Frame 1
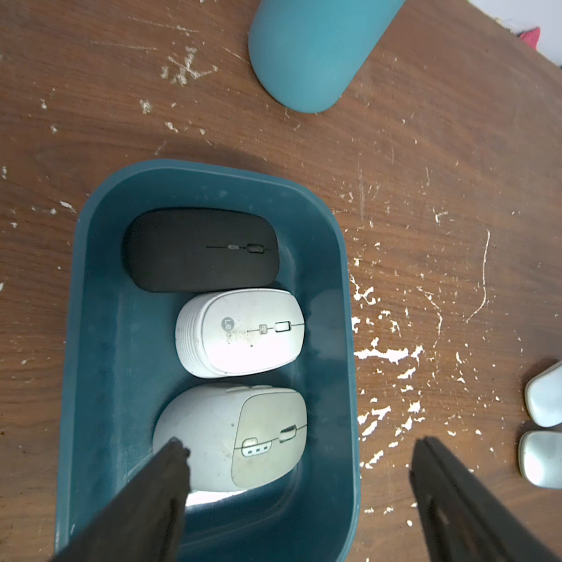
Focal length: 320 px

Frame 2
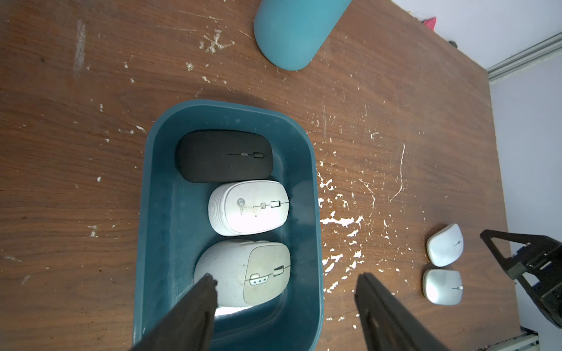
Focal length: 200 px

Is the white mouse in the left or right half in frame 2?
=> Right
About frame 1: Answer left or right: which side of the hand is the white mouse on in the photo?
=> Right
